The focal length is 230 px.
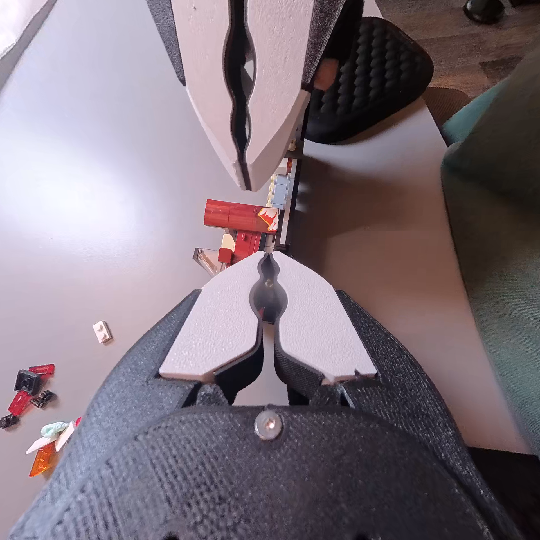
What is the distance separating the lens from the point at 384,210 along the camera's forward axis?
0.222 metres

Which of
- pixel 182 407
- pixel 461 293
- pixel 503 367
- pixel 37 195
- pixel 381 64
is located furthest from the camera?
pixel 381 64

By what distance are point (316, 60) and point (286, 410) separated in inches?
4.92

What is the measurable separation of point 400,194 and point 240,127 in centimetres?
18.2

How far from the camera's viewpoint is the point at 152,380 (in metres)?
0.062

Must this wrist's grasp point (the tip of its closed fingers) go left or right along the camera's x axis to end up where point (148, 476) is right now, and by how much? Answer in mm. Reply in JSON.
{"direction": "left", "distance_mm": 22}

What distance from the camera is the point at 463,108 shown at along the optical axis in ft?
0.807

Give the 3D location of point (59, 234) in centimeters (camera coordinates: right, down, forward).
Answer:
(-19.6, -3.3, 21.1)

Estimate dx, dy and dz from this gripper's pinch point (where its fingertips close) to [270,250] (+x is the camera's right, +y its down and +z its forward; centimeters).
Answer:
(0.0, -0.4, 0.6)

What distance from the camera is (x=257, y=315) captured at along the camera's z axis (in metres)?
0.086

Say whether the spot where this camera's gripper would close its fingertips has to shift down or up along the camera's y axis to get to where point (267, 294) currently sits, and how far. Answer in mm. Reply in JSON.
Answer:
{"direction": "down", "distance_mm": 25}

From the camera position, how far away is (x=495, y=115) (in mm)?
175

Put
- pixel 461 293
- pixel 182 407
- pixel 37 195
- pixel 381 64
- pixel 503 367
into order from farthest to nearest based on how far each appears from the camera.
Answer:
pixel 381 64
pixel 37 195
pixel 461 293
pixel 503 367
pixel 182 407

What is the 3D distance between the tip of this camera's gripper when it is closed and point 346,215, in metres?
0.116

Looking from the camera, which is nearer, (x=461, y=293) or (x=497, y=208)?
(x=497, y=208)

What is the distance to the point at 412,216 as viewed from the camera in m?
0.221

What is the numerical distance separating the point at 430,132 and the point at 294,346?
30.0cm

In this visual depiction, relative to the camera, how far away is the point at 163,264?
0.672 ft

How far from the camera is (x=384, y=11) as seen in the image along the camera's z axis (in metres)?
1.436

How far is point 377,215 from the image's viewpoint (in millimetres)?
221

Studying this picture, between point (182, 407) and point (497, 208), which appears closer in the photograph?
point (182, 407)

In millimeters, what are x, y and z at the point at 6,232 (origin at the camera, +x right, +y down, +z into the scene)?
(-244, -35, 210)

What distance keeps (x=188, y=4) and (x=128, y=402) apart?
5.82 inches

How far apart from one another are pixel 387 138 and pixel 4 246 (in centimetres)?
39.1

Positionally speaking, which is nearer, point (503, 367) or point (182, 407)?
point (182, 407)

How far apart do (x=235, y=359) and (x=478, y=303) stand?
222mm

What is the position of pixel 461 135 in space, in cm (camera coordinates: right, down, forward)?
(20.1, -14.2, 23.8)
